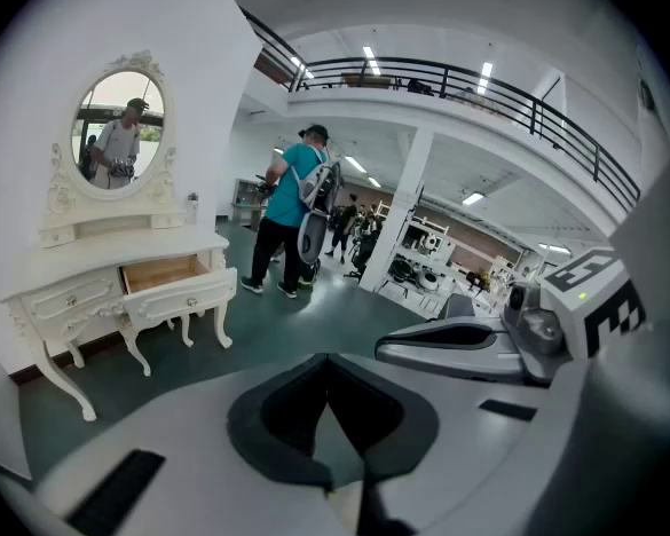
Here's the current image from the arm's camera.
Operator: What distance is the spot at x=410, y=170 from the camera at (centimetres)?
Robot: Roughly 198.7 centimetres.
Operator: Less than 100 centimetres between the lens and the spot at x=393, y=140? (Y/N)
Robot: N
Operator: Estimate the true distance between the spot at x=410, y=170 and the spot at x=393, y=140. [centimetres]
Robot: Close to 147.6 centimetres.
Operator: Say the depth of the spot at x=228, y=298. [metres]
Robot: Looks like 0.598 metres.
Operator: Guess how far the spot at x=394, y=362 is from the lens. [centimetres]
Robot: Estimated at 11.3 centimetres.
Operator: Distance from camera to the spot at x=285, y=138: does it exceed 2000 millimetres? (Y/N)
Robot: Y
